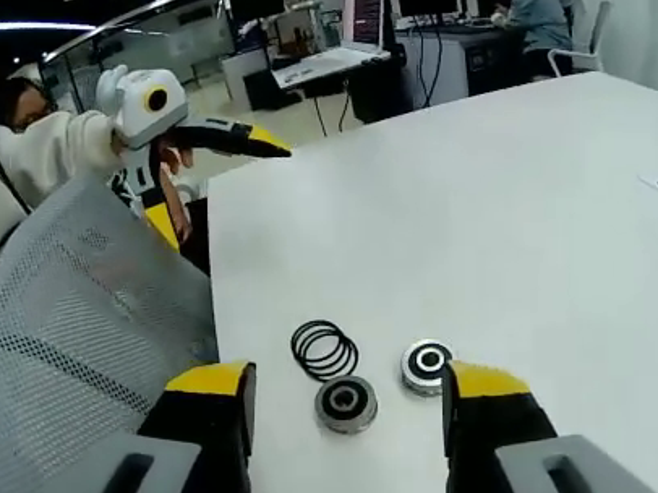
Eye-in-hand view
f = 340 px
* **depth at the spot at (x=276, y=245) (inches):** 15.9
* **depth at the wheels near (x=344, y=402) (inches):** 8.5
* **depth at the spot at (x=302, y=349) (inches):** 11.1
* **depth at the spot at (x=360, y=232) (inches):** 15.4
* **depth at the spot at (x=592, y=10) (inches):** 51.2
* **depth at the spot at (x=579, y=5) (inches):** 54.6
